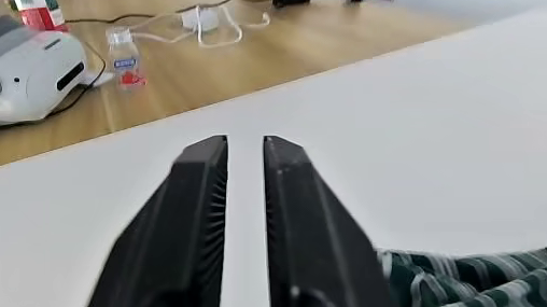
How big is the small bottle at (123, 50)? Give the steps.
Physical size ≈ 7.9 cm
Edge pixels: (118, 27), (131, 87)
Size in the image = sqrt((131 - 118)^2 + (87 - 27)^2) = 61 px
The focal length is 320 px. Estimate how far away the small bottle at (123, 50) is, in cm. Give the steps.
Depth = focal length * physical size / size in the image = 320 * 7.9 / 61 = 41.4 cm
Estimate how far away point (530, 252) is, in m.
0.207
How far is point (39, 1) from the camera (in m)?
0.519
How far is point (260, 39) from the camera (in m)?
0.600
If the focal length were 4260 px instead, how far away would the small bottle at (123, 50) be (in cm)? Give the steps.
Depth = focal length * physical size / size in the image = 4260 * 7.9 / 61 = 551.7 cm
